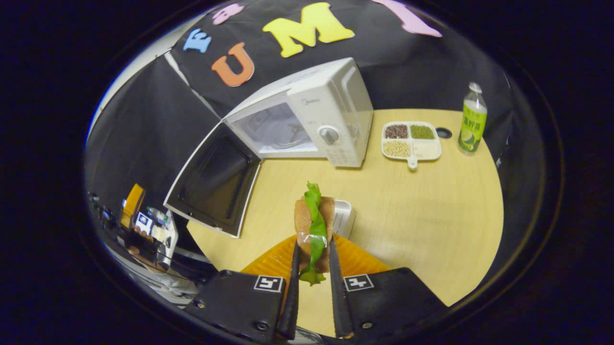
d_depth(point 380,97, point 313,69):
20.3 cm
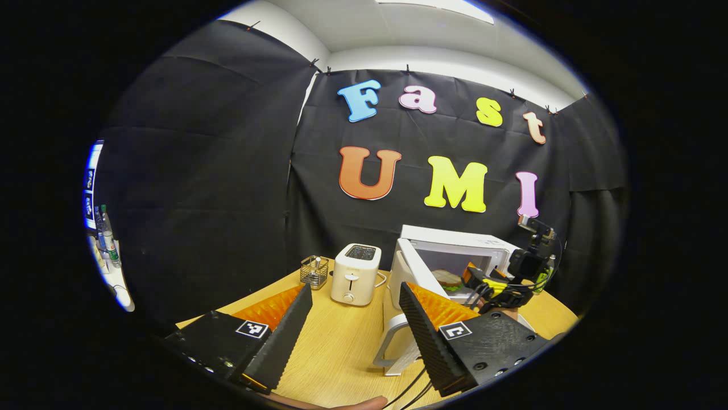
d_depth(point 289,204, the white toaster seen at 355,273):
47.2 cm
